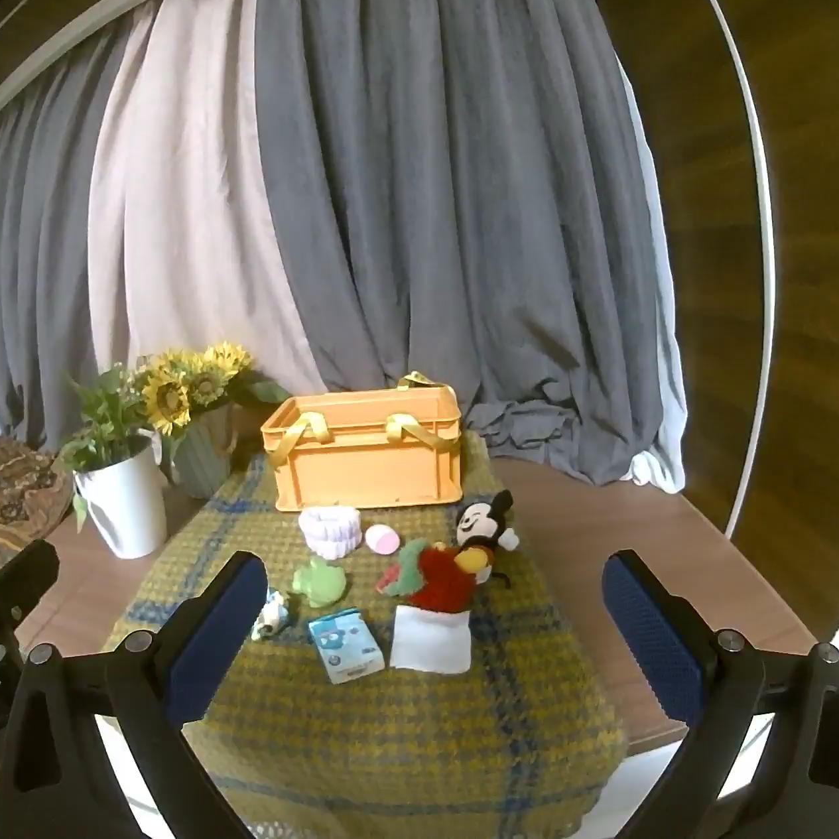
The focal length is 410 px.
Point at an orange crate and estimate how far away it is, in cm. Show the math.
Pixel: (369, 448)
Edges: (269, 456), (459, 443)
Apparent size = √((459 − 269)² + (456 − 443)²) = 190 px
Real size ≈ 27.4 cm
Distance = focal length × real size / apparent size = 410 × 27.4 / 190 = 59.1 cm
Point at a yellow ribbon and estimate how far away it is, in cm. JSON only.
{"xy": [311, 424], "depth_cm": 54.3}
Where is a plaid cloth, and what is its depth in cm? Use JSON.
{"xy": [510, 747], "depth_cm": 24.1}
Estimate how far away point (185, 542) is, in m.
0.509
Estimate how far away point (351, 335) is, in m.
0.714
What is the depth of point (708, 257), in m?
0.463
